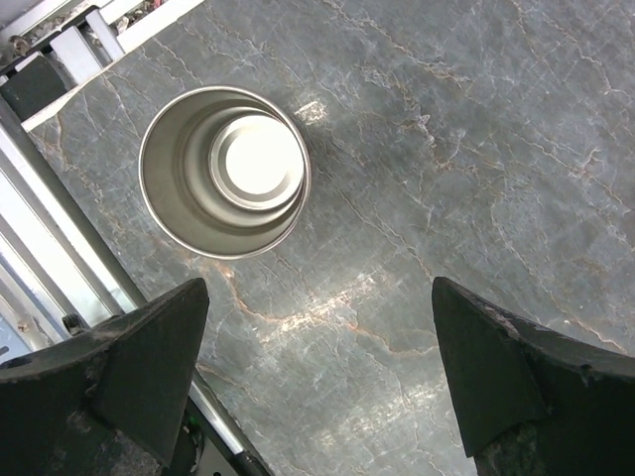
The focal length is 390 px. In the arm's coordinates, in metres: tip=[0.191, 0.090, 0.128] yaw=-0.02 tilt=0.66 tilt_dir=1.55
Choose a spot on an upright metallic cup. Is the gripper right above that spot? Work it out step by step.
Upright metallic cup: at (225, 172)
Where the gripper would land: (319, 228)
Gap right in the image ≈ -0.061 m
Gap up in the image ≈ 0.038 m
Image right, in the arm's axes = (cos(yaw), sin(yaw)) = (cos(-0.02), sin(-0.02)) = (1.000, -0.020)
Image up, in the arm's axes = (-sin(yaw), cos(yaw)) = (0.020, 1.000)
Move = gap right × image right + gap up × image up = -0.061 × (1.000, -0.020) + 0.038 × (0.020, 1.000) = (-0.060, 0.039) m
Target = tip + move = (0.191, 0.090) + (-0.060, 0.039) = (0.131, 0.129) m
Distance to move = √((-0.060)² + 0.039²) = 0.072 m
Lined up (within 0.02 m)? 0.072 ≥ 0.02, so no
